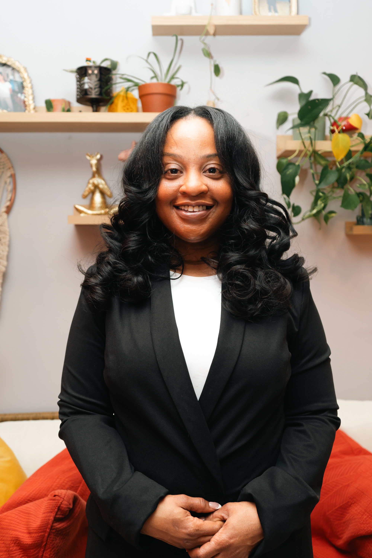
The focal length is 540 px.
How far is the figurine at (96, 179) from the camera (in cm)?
162.9
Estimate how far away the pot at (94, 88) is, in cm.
157.6
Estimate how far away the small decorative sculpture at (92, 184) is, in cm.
162.9
